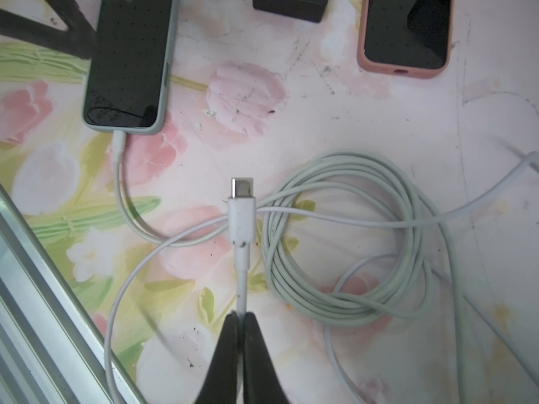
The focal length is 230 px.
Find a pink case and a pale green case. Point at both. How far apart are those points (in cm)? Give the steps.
Pink case: pixel (401, 68), depth ≈ 19.9 cm
Pale green case: pixel (129, 63), depth ≈ 21.2 cm
Difference across the image ≈ 24.6 cm
Depth difference = 21.2 - 19.9 = 1.3 cm
Straight-line distance = √(difference across the image² + depth difference²) = √(24.6² + 1.3²) = 24.6 cm
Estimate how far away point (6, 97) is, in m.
0.224
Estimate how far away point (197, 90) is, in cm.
21.5
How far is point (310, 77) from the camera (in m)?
0.211
